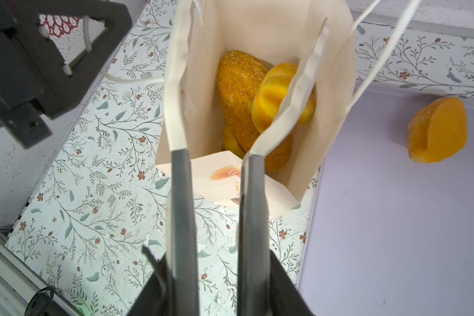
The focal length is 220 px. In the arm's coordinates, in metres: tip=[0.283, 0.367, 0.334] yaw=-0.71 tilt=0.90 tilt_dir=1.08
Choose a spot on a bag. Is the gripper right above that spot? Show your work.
Bag: pixel (266, 4)
Where the gripper would land: (218, 262)
Offset right in the image ≈ 0.034 m
Offset up in the image ≈ 0.228 m
Image right, in the arm's axes = (cos(yaw), sin(yaw)) = (cos(-0.71), sin(-0.71)) = (0.758, -0.652)
Image up, in the arm's axes = (-sin(yaw), cos(yaw)) = (0.652, 0.758)
Move = offset right × image right + offset up × image up = 0.034 × (0.758, -0.652) + 0.228 × (0.652, 0.758) = (0.174, 0.151) m
Goal = tip + move = (0.283, 0.367) + (0.174, 0.151) = (0.457, 0.518) m
Distance to move = √(0.174² + 0.151²) = 0.230 m
Lined up (within 0.02 m)? 0.230 ≥ 0.02, so no
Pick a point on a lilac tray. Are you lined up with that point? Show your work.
Lilac tray: pixel (419, 234)
Where the gripper would land: (218, 262)
Offset right in the image ≈ 0.223 m
Offset up in the image ≈ 0.012 m
Image right, in the arm's axes = (cos(yaw), sin(yaw)) = (cos(-0.71), sin(-0.71)) = (0.758, -0.652)
Image up, in the arm's axes = (-sin(yaw), cos(yaw)) = (0.652, 0.758)
Move = offset right × image right + offset up × image up = 0.223 × (0.758, -0.652) + 0.012 × (0.652, 0.758) = (0.177, -0.136) m
Goal = tip + move = (0.283, 0.367) + (0.177, -0.136) = (0.460, 0.231) m
Distance to move = √(0.177² + (-0.136)²) = 0.223 m
Lined up (within 0.02 m)? 0.223 ≥ 0.02, so no
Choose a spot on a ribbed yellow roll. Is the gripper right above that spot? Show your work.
Ribbed yellow roll: pixel (274, 93)
Where the gripper would land: (218, 262)
Offset right in the image ≈ 0.033 m
Offset up in the image ≈ 0.141 m
Image right, in the arm's axes = (cos(yaw), sin(yaw)) = (cos(-0.71), sin(-0.71)) = (0.758, -0.652)
Image up, in the arm's axes = (-sin(yaw), cos(yaw)) = (0.652, 0.758)
Move = offset right × image right + offset up × image up = 0.033 × (0.758, -0.652) + 0.141 × (0.652, 0.758) = (0.117, 0.085) m
Goal = tip + move = (0.283, 0.367) + (0.117, 0.085) = (0.400, 0.452) m
Distance to move = √(0.117² + 0.085²) = 0.145 m
Lined up (within 0.02 m)? 0.145 ≥ 0.02, so no
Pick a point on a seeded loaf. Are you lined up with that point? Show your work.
Seeded loaf: pixel (236, 87)
Where the gripper would land: (218, 262)
Offset right in the image ≈ -0.012 m (measured in the arm's xy plane; from this camera angle, the point appears right of the landing spot)
Offset up in the image ≈ 0.175 m
Image right, in the arm's axes = (cos(yaw), sin(yaw)) = (cos(-0.71), sin(-0.71)) = (0.758, -0.652)
Image up, in the arm's axes = (-sin(yaw), cos(yaw)) = (0.652, 0.758)
Move = offset right × image right + offset up × image up = -0.012 × (0.758, -0.652) + 0.175 × (0.652, 0.758) = (0.105, 0.140) m
Goal = tip + move = (0.283, 0.367) + (0.105, 0.140) = (0.388, 0.507) m
Distance to move = √(0.105² + 0.140²) = 0.175 m
Lined up (within 0.02 m)? 0.175 ≥ 0.02, so no
